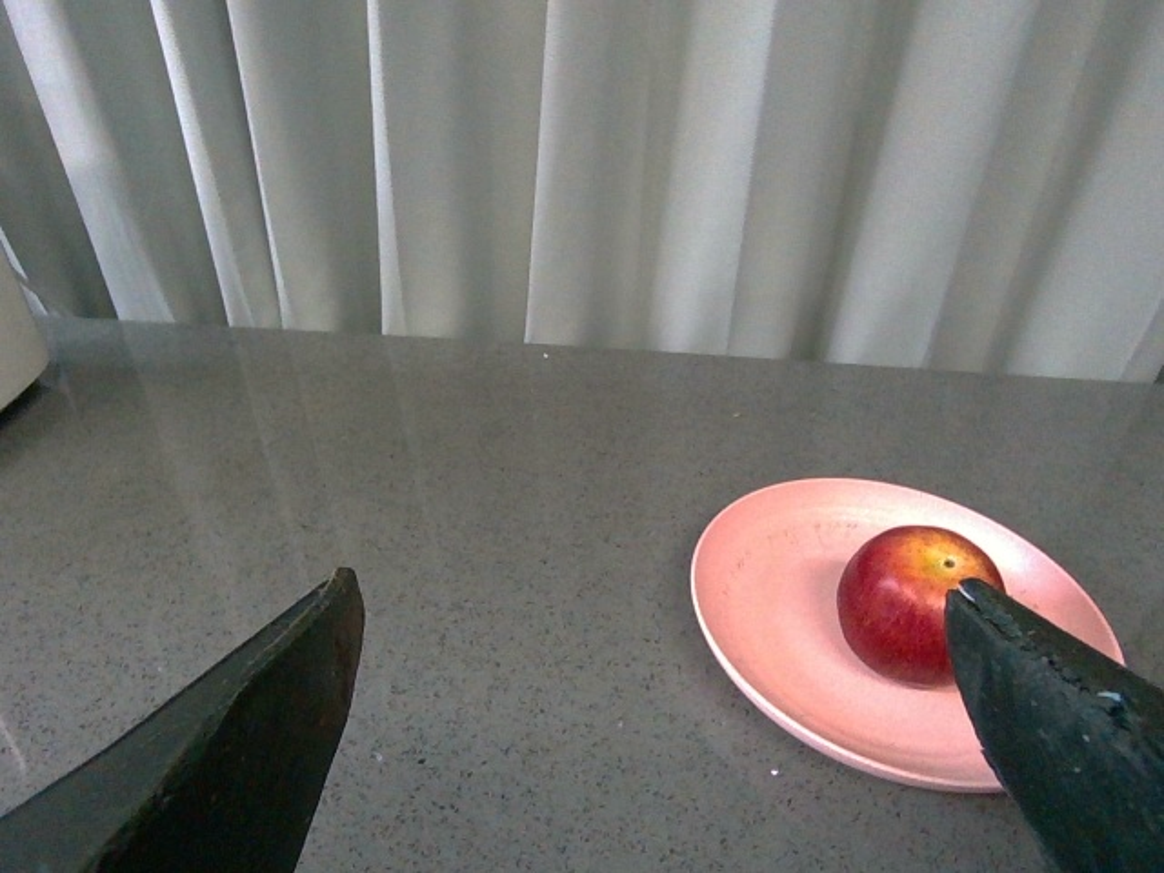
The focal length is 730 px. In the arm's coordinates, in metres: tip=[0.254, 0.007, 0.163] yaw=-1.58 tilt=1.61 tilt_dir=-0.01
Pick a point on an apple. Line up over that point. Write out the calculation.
Apple: at (901, 599)
Going straight down, the gripper lands: below the picture
Gap right in the picture ≈ 0.153 m
Gap up in the picture ≈ 0.199 m
Picture right, in the arm's axes = (cos(yaw), sin(yaw)) = (cos(-1.58), sin(-1.58)) = (-0.009, -1.000)
Picture up, in the arm's axes = (-sin(yaw), cos(yaw)) = (1.000, -0.009)
Move = gap right · picture right + gap up · picture up = 0.153 · (-0.009, -1.000) + 0.199 · (1.000, -0.009) = (0.198, -0.155) m
Target = tip + move = (0.254, 0.007) + (0.198, -0.155) = (0.452, -0.148) m
Distance to move = √(0.198² + (-0.155)²) = 0.251 m
Lined up to begin with (within 0.02 m)? 0.251 ≥ 0.02, so no
